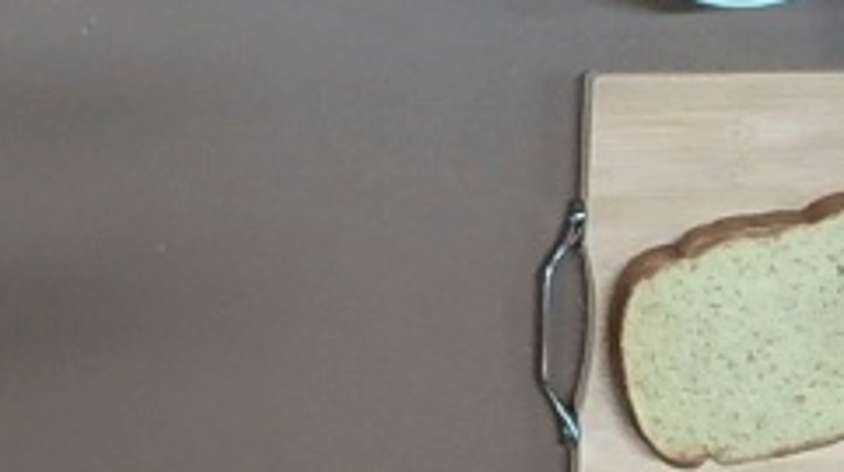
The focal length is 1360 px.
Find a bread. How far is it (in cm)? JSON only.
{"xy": [772, 337], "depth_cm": 61.9}
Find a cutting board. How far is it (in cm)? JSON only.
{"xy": [684, 152], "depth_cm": 61.3}
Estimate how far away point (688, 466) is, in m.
0.623
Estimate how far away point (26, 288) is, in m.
0.622
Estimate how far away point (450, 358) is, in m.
0.633
